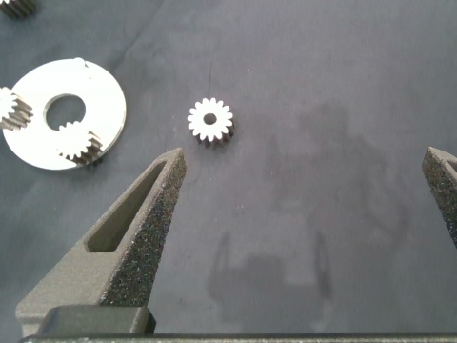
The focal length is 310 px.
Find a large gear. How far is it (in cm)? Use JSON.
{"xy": [210, 118], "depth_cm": 36.2}
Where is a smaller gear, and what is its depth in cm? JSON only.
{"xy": [3, 110], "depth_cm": 33.5}
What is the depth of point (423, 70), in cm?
40.9
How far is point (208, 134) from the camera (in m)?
0.349
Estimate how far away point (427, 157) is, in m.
0.121
